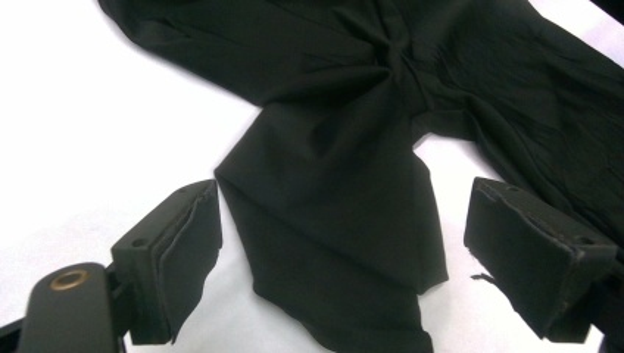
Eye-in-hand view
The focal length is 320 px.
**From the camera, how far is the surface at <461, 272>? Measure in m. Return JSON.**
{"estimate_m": 0.175}

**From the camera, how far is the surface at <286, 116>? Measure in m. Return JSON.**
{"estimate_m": 0.185}

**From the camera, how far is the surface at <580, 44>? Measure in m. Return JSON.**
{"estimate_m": 0.307}

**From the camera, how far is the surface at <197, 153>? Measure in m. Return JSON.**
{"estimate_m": 0.166}

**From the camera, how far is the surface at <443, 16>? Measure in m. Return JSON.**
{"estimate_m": 0.272}

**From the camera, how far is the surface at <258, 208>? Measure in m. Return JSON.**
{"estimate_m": 0.160}

